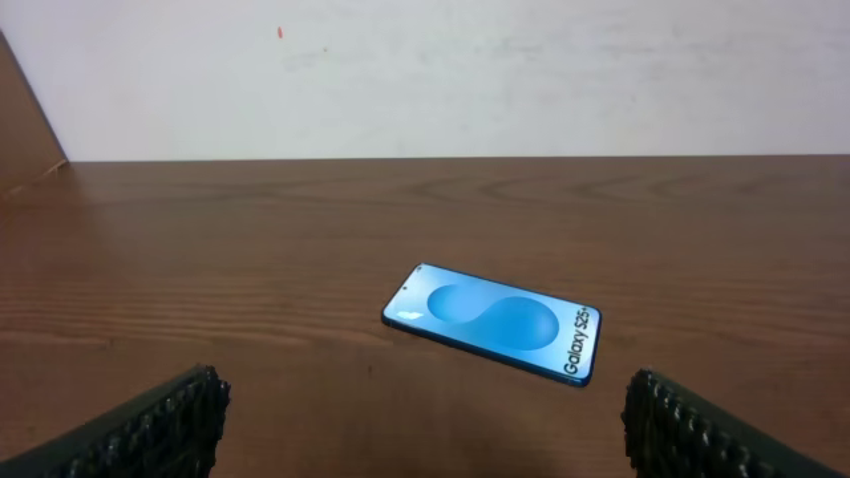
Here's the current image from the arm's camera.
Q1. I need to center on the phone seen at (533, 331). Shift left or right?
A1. Right.

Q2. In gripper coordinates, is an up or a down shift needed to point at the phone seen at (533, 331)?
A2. Down.

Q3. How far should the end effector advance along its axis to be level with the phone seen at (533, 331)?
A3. About 18.4 centimeters.

